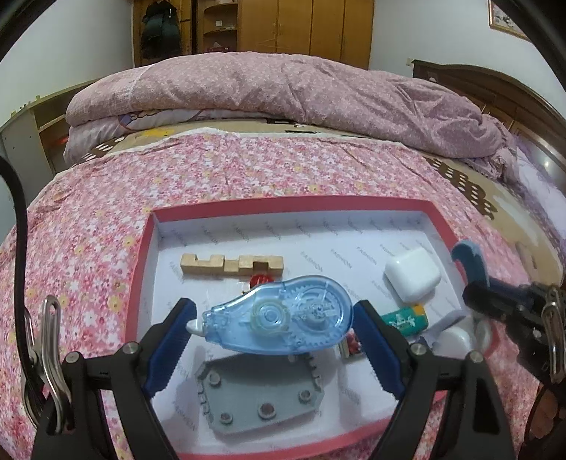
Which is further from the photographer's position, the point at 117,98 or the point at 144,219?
the point at 117,98

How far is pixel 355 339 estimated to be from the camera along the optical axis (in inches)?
5.19

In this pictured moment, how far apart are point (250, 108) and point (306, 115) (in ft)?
0.482

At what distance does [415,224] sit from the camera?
0.748 feet

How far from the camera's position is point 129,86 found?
0.429 m

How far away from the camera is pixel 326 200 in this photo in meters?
0.193

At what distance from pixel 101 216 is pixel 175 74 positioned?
0.497 metres

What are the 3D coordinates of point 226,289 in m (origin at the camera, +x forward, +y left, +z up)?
(0.155, 0.041, -0.042)

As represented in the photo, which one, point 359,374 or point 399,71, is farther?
point 399,71

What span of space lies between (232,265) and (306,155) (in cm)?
25.8

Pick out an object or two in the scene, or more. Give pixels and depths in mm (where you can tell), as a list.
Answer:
- grey plate (260,399): 97 mm
- white earbud case (412,277): 158 mm
- white bottle (454,341): 114 mm
- rolled pink quilt (282,87): 513 mm
- blue correction tape dispenser (278,321): 98 mm
- wooden headboard (504,95)

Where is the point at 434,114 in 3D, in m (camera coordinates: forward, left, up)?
(0.521, -0.473, 0.364)

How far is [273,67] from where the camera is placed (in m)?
0.528

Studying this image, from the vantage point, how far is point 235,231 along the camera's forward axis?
0.189 m

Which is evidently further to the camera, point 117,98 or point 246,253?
point 117,98

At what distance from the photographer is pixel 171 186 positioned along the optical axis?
25.3 centimetres

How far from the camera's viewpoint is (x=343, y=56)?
214.0 centimetres

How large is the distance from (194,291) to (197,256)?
0.031 meters
